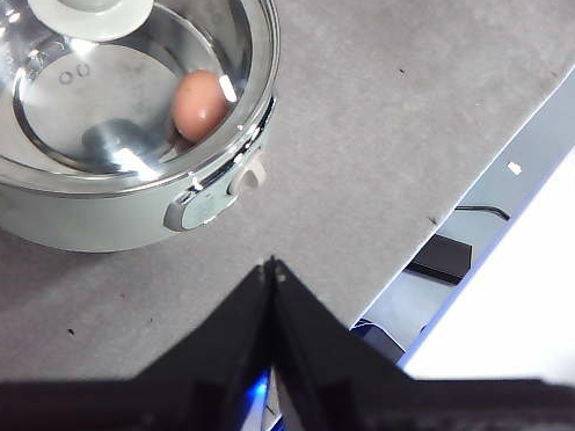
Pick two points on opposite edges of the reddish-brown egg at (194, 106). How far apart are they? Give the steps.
Actual size ~ 4.6 cm
Endpoints: (176, 125), (219, 82)
Size in the image = sqrt((219 - 176)**2 + (125 - 82)**2) = 61 px
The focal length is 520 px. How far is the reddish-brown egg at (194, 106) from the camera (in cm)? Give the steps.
Distance = focal length * actual size / size in the image = 520 * 4.6 / 61 = 39.2 cm
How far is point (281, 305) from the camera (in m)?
0.105
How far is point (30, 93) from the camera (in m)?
0.418
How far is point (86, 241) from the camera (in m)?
0.361
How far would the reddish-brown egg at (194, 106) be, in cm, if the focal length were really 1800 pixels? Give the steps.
Distance = focal length * actual size / size in the image = 1800 * 4.6 / 61 = 135.7 cm
